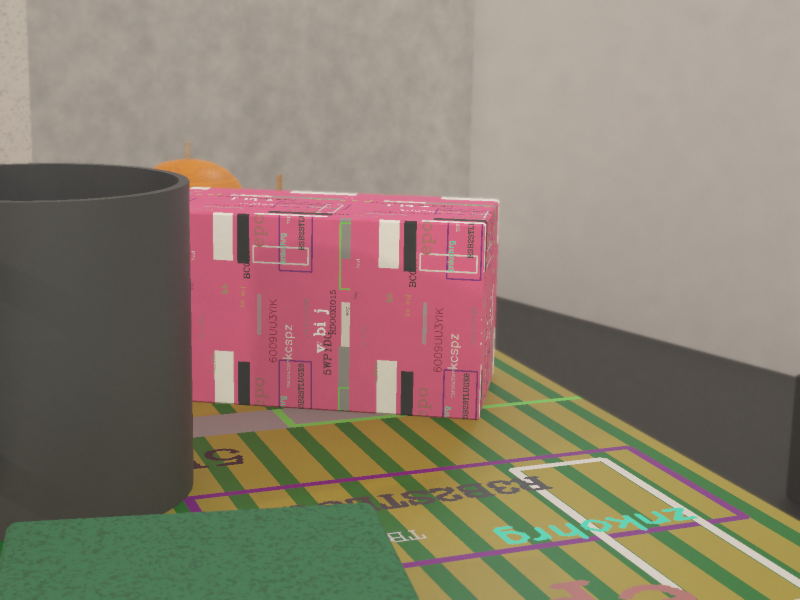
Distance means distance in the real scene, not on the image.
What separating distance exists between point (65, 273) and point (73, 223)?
0.046ft

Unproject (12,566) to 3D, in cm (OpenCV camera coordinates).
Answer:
(-8.7, 6.0, 30.2)

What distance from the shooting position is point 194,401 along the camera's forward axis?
0.514m

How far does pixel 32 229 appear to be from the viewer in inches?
14.24

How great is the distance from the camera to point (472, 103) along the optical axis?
451.9 cm

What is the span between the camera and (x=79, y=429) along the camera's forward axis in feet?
1.239

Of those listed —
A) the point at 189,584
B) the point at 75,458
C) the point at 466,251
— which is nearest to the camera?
the point at 189,584

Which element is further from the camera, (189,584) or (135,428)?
(135,428)

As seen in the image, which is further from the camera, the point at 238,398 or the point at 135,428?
the point at 238,398

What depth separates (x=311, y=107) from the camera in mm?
4125

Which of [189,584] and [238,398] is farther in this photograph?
[238,398]

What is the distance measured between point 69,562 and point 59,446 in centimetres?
7.7

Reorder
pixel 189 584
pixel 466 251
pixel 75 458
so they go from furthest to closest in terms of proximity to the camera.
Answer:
pixel 466 251
pixel 75 458
pixel 189 584

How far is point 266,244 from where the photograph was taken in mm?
496

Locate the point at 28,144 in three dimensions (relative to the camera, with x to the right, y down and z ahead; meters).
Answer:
(-0.668, -0.280, 2.417)

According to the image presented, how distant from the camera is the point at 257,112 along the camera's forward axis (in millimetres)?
4009

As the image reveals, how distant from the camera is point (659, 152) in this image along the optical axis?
3903 millimetres

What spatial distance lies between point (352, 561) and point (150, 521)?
5.5cm

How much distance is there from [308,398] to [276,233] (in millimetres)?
64

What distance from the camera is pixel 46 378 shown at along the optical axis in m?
0.371

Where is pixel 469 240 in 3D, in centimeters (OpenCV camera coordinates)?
(2.5, -2.1, 48.4)

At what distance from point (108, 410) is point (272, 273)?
129 millimetres

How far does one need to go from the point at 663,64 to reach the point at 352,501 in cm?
359.8
